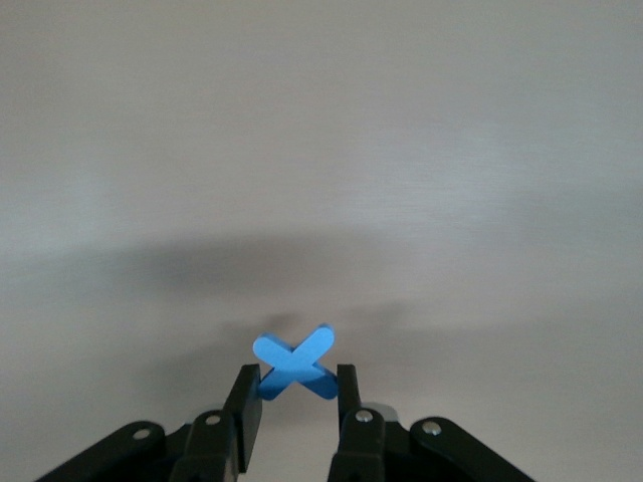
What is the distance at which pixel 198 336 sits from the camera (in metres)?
0.211

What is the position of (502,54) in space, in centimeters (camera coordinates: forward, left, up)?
(20.0, -9.3, 9.8)

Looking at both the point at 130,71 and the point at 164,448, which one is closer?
the point at 164,448

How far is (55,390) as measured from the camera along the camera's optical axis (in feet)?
0.707

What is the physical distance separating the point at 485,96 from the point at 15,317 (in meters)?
0.282

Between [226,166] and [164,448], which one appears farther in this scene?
[226,166]

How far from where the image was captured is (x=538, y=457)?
0.686ft

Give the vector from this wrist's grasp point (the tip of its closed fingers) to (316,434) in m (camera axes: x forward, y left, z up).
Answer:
(0.047, -0.007, -0.045)

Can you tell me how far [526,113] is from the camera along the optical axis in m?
0.201

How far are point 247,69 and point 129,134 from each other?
72 mm

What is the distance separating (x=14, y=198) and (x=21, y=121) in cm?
4.2

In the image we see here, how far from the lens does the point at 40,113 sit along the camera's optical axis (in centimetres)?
20.9

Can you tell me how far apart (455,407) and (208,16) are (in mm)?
247

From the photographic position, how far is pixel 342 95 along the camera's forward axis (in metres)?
0.203

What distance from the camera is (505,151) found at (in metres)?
0.203

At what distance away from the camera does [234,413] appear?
0.122m

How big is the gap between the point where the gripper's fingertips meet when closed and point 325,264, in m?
0.066

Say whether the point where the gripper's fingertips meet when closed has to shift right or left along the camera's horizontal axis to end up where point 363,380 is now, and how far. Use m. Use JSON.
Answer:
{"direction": "right", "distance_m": 0.032}

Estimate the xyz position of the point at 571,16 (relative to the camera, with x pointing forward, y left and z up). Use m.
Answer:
(0.198, -0.127, 0.116)

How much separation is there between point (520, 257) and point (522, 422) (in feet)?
0.294

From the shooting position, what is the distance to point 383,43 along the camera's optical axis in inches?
7.93

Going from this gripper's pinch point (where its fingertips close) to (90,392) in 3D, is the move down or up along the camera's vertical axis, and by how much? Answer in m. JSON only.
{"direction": "down", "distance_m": 0.024}

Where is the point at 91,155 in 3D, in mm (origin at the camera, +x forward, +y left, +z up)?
(209, 126, 47)

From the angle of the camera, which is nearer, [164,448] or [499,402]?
[164,448]
